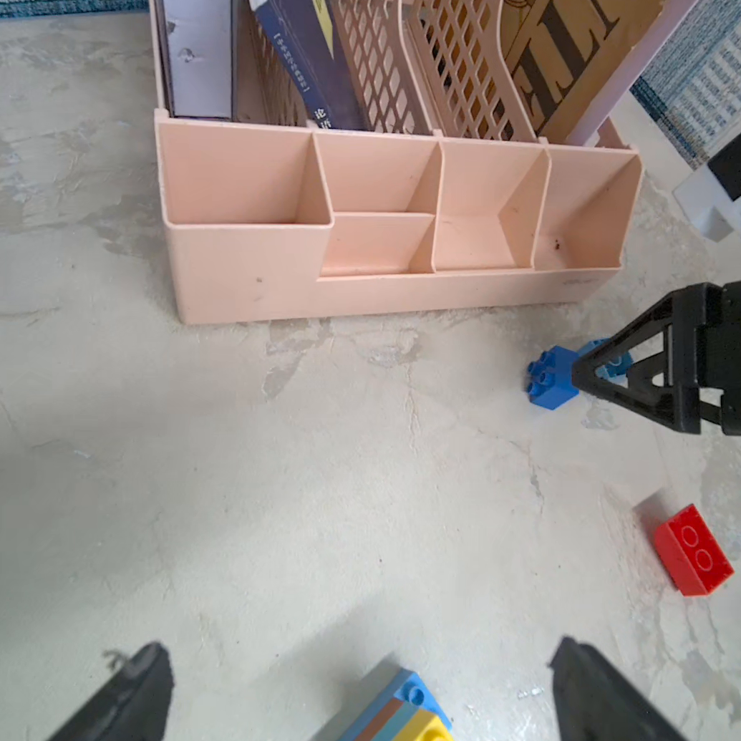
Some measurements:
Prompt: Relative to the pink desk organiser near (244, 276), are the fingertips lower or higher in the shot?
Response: The fingertips are lower in the shot.

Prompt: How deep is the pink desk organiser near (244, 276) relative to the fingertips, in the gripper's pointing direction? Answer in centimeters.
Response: It's 20.3 cm.

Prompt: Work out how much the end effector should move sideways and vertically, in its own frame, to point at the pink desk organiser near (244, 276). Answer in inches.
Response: You'd move 2.8 in left and 0.9 in up.

